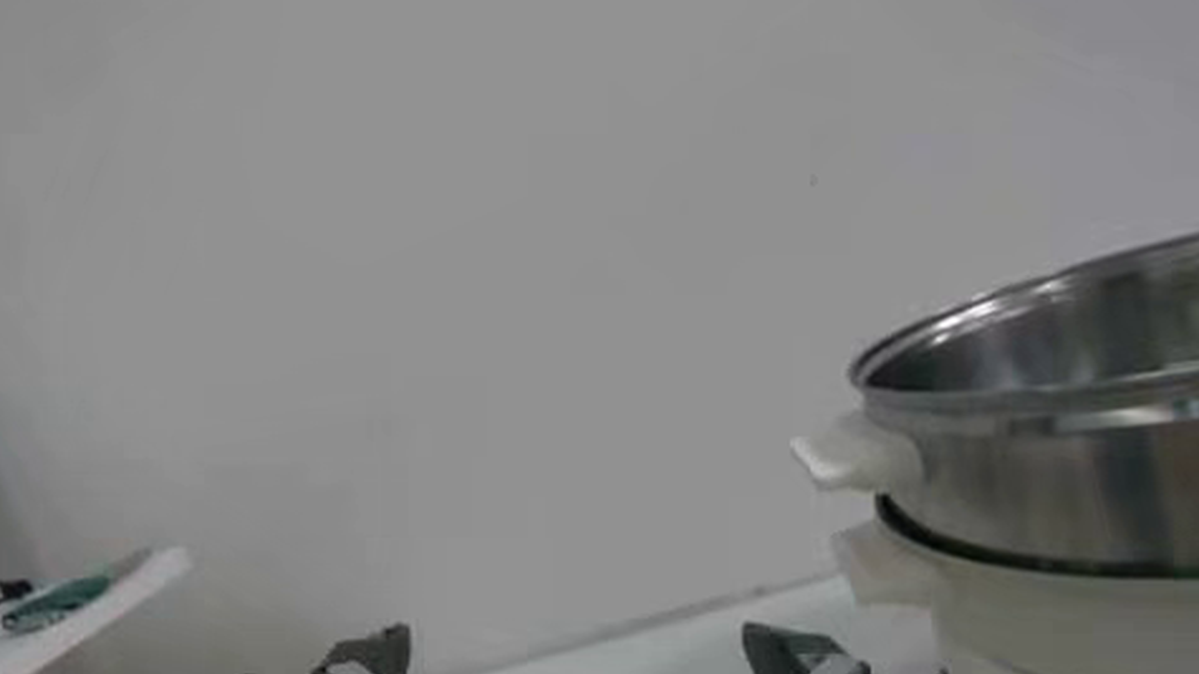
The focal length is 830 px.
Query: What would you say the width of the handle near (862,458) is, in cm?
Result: Around 5.9 cm.
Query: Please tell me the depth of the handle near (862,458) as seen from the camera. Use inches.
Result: Around 14.5 in.
